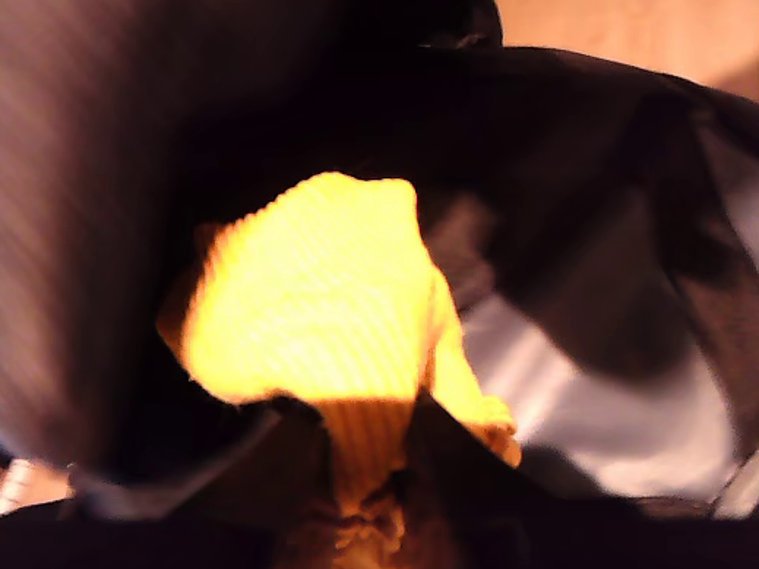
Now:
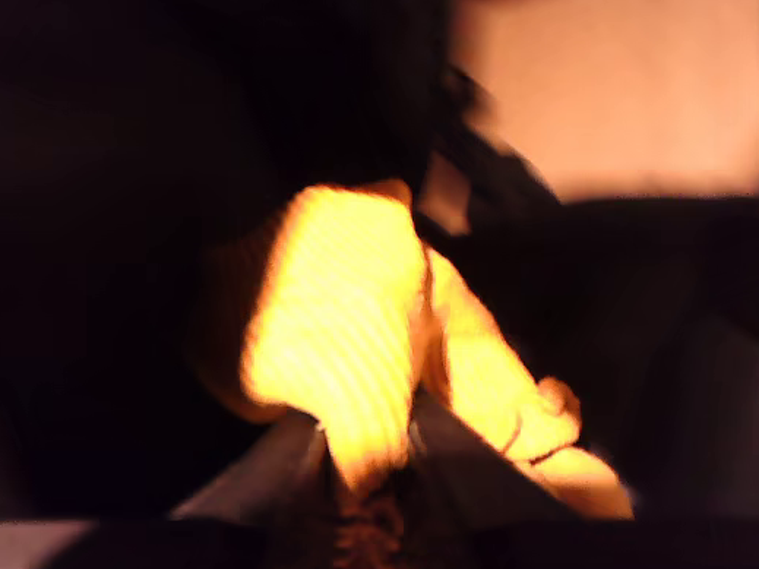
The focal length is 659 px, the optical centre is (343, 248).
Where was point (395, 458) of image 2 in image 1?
moved
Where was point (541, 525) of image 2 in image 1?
on the gripper
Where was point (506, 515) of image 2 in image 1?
on the gripper
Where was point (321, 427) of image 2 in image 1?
moved
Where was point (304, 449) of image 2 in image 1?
on the gripper
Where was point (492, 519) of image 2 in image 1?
on the gripper
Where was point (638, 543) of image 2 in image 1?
on the gripper
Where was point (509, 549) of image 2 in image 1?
on the gripper
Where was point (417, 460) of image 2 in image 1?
on the gripper
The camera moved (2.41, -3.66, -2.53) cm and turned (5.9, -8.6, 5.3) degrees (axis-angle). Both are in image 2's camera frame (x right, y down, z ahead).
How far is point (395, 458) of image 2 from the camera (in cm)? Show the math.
Same point in image 1: it moved, so can't triangulate
Depth by eye ≈ 10.0 cm
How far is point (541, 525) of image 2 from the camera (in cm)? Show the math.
Same point in image 1: it moves with the camera, so can't triangulate
Depth by eye ≈ 5.7 cm
